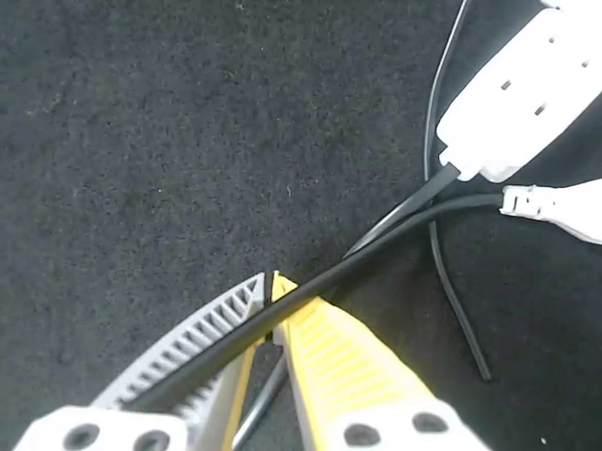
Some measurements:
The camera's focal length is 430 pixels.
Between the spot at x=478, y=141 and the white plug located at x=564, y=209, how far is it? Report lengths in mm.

34 mm

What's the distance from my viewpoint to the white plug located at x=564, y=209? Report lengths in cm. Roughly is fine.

13 cm

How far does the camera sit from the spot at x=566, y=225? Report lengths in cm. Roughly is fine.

13 cm

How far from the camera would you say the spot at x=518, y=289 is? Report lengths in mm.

135 mm

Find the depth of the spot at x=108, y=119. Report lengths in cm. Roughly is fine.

16 cm

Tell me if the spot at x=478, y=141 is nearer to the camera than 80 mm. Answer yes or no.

no

